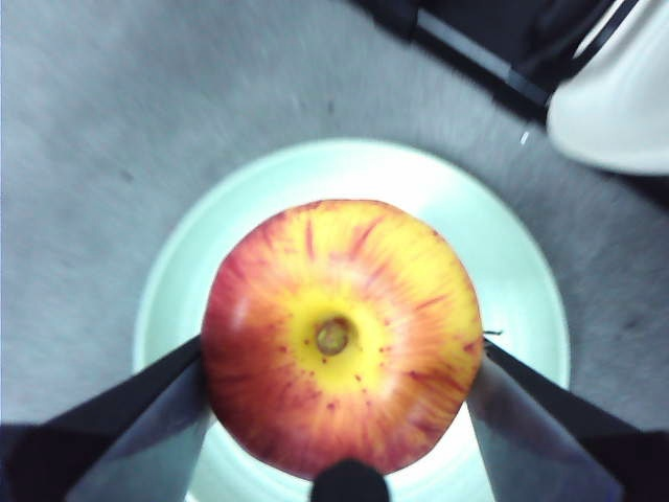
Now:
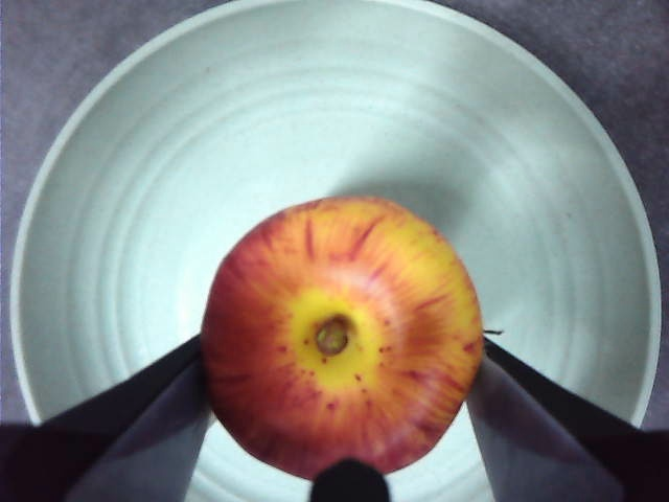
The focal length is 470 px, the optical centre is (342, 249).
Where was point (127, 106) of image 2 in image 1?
[225, 209]
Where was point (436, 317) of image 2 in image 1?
moved
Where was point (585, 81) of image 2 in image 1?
[513, 193]
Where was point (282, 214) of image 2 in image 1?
moved
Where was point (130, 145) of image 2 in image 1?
[224, 233]
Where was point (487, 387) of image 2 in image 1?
on the gripper
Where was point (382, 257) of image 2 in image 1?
moved
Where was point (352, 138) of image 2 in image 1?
hidden
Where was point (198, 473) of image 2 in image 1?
[253, 464]
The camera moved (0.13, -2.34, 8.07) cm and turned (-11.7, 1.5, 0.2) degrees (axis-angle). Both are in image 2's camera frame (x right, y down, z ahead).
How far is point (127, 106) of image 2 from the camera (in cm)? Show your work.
Same point in image 1: (225, 209)
Lens distortion: small
With the camera's turn undone = (225, 209) rotated by (11.7, -1.5, -0.2) degrees = (207, 109)
Disparity in x = 207 - 127 = 80 px
Pixels from centre = 207 - 342 = -135 px
Depth = (focal length * move right - pixels from centre * move ahead) / disparity = (470 * 0.13 - (-135) * 8.07) / 80 = (61.1 - (-1089.45)) / 80 = 1150.55 / 80 = 14.4 cm
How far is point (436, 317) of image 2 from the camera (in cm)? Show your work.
Same point in image 1: it moved, so can't triangulate
Depth ≈ 10.0 cm
